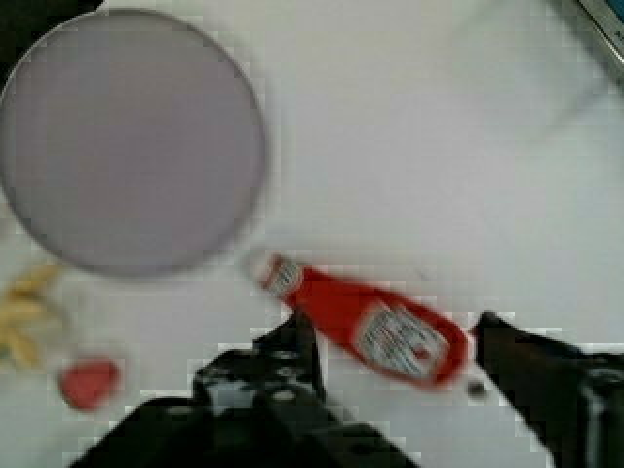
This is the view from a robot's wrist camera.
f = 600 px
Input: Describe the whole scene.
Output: A blurry view looks down on a white surface with a round greyish-purple disc, a red bottle with a pale label, and small yellow and red objects. Black gripper parts reach in from the bottom, on either side of the bottle. Part of a metallic-edged object shows in the top right corner.
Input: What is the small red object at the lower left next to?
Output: It is next to a yellow object that looks like a small bunch of bananas.
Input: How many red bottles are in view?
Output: One red bottle.
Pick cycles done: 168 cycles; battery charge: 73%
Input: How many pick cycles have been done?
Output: 168 cycles have been done.
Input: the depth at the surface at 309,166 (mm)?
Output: 561
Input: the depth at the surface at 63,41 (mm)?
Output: 520
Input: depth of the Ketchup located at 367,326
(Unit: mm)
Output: 530
